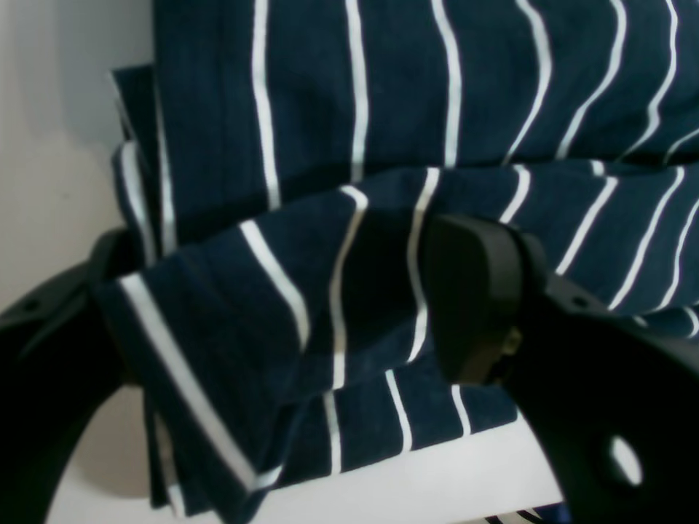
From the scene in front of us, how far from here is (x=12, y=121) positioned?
4.03 inches

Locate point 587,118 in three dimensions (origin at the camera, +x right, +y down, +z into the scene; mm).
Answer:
(83, -50, 147)

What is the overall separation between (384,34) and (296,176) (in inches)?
1.87

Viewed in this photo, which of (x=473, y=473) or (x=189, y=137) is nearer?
(x=189, y=137)

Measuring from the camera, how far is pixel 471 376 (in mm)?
84

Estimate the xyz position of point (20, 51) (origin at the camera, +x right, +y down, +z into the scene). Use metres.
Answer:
(-0.091, -0.058, 0.101)

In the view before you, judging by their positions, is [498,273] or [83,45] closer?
[498,273]

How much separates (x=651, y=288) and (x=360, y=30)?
128 mm

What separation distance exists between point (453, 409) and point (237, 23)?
15.5 centimetres

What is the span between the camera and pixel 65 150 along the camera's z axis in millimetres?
109

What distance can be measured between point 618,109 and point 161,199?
0.16m

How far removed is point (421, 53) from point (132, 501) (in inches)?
7.04

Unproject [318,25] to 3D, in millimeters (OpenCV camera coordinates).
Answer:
(-9, -64, 106)

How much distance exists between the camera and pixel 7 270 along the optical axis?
109 millimetres

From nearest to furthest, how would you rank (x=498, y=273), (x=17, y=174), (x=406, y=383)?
(x=498, y=273)
(x=17, y=174)
(x=406, y=383)

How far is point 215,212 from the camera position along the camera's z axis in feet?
0.34

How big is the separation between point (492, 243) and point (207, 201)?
70 millimetres

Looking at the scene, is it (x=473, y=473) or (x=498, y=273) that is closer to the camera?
(x=498, y=273)

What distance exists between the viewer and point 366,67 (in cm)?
11.1

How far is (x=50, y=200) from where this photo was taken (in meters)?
0.11

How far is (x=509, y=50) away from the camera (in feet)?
0.41

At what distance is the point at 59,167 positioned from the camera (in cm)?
10.9

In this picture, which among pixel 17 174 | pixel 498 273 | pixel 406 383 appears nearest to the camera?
pixel 498 273
